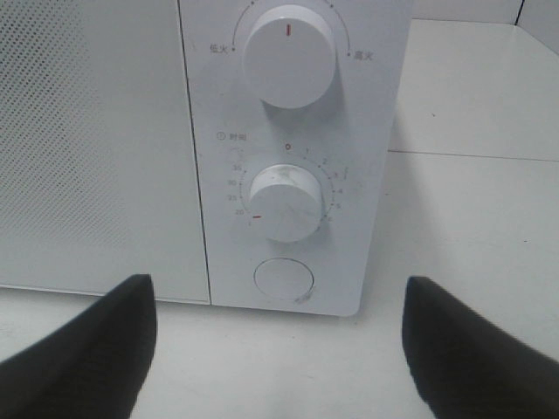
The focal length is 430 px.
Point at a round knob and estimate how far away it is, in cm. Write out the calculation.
Pixel: (290, 50)
Opposite edges: (244, 56), (335, 56)
Span in pixels = 335 - 244 = 91 px
True span: about 3.6 cm
Depth = focal length * true span / span in pixels = 430 * 3.6 / 91 = 17.0 cm
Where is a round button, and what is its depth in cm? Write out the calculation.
Pixel: (282, 278)
Opposite edges: (254, 279), (313, 279)
Span in pixels = 313 - 254 = 59 px
True span: about 3.5 cm
Depth = focal length * true span / span in pixels = 430 * 3.5 / 59 = 25.5 cm
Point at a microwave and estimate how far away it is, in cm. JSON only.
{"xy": [196, 144], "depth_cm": 21.5}
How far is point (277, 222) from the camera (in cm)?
21.6
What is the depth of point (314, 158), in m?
0.21
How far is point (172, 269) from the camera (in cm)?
26.6
